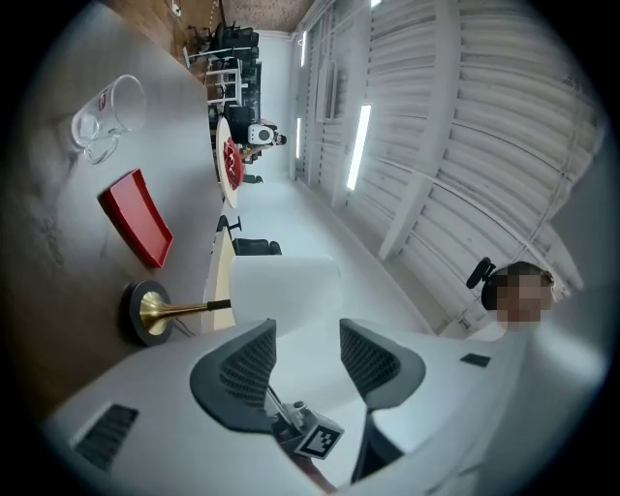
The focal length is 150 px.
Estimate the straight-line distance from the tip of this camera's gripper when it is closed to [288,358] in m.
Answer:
1.642

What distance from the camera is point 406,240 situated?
2144mm

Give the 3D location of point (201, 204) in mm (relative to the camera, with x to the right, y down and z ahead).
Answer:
(-545, -201, 646)

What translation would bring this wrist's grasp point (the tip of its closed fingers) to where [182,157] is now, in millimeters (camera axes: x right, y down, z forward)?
(-512, -402, 320)

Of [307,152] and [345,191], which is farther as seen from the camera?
[307,152]

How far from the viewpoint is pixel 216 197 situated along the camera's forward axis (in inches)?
35.94

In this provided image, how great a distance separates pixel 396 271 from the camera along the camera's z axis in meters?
2.121

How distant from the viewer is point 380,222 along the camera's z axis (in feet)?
8.697

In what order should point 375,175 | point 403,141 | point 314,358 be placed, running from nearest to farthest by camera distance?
1. point 314,358
2. point 403,141
3. point 375,175

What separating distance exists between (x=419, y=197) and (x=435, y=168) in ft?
1.406

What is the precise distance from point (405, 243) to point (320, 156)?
12.601ft

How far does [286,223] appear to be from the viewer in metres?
3.226

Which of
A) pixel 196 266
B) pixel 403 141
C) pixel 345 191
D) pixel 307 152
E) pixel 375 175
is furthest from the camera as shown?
pixel 307 152

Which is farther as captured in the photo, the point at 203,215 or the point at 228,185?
the point at 228,185

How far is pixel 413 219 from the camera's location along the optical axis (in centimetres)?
184.9

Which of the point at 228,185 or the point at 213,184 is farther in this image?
the point at 228,185

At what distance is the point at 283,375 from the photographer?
114.6cm

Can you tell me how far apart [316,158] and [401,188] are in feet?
10.858

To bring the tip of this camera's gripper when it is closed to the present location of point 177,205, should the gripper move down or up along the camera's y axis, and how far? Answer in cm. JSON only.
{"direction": "up", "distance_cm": 18.9}

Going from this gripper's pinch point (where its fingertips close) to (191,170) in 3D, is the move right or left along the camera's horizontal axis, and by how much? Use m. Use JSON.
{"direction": "left", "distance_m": 0.536}

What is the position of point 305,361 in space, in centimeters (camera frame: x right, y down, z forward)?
(-2.5, 121.2, 126.5)

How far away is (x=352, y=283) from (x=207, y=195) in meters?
2.030

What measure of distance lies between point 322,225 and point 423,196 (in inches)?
81.51

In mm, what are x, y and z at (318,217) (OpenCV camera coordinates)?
(246, -640, 3504)

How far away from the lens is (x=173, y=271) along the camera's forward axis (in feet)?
1.161

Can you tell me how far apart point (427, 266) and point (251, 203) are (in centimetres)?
422.4

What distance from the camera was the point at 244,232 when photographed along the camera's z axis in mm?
2876
